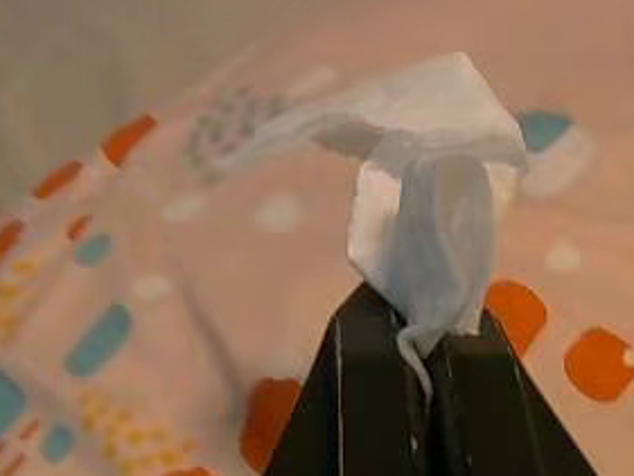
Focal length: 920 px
So how much further back is the spot at pixel (66,55) than the spot at pixel (247,346), then? Use a full sentence.
Along the optical axis, the spot at pixel (66,55) is offset behind the spot at pixel (247,346) by 17.9 inches.
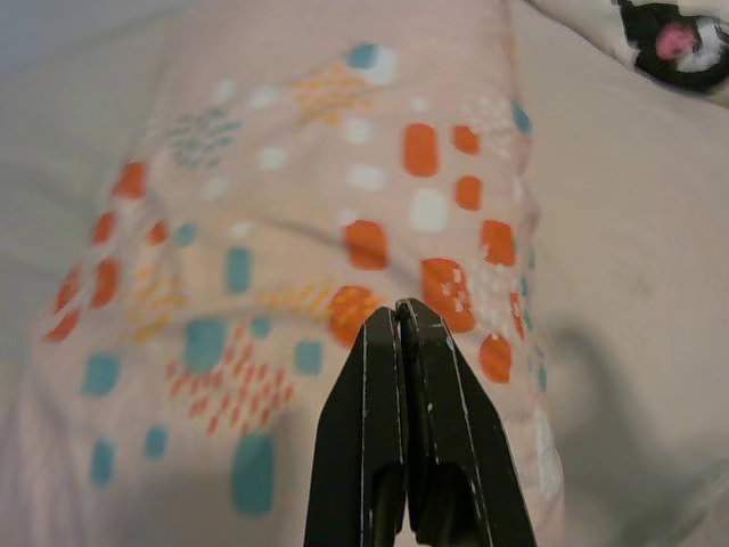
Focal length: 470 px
So how much further back is the spot at pixel (245,186) than the spot at pixel (368,507), then? Use a full sentence.
Along the optical axis, the spot at pixel (245,186) is offset behind the spot at pixel (368,507) by 9.7 inches.
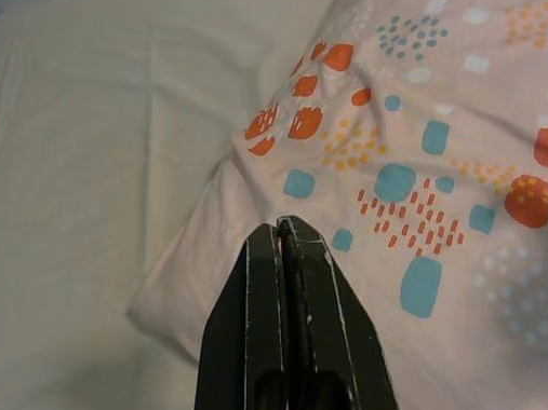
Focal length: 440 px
So how much further back is the spot at pixel (102,160) than the spot at pixel (174,289), then? Use a full sentence.
Along the optical axis, the spot at pixel (102,160) is offset behind the spot at pixel (174,289) by 8.7 inches.
